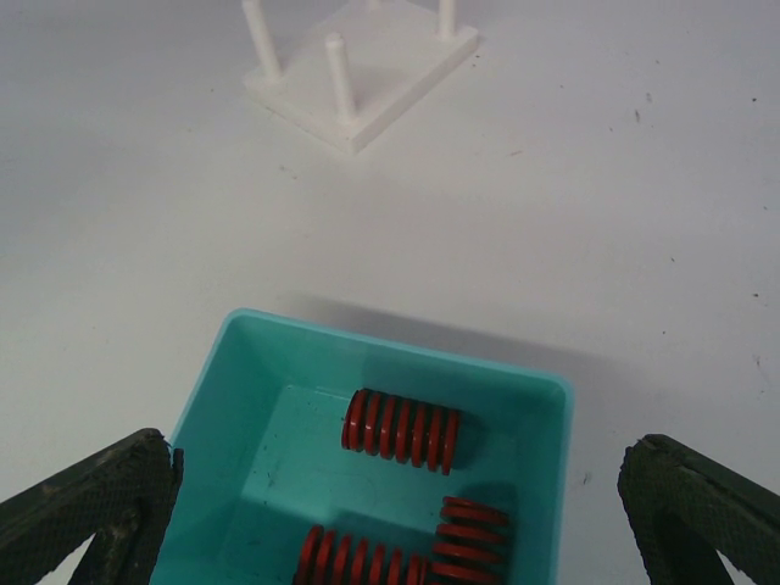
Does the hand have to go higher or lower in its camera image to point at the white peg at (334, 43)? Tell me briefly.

The gripper should go up.

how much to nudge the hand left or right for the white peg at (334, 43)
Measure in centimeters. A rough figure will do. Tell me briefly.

4 cm left, roughly.

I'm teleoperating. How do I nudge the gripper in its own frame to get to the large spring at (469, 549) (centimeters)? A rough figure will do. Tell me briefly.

Roughly 3 cm right, 10 cm down and 5 cm forward.

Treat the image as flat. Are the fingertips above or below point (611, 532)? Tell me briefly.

The fingertips appear above point (611, 532) in the image.

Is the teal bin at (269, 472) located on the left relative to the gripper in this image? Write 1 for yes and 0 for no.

1

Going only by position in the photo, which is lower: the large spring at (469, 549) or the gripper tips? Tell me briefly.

In the photo, the large spring at (469, 549) appears lower than the gripper tips.

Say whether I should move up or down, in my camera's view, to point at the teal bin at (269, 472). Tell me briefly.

Camera frame says down.

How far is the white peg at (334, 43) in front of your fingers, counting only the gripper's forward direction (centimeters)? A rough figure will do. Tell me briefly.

Estimated 27 cm.

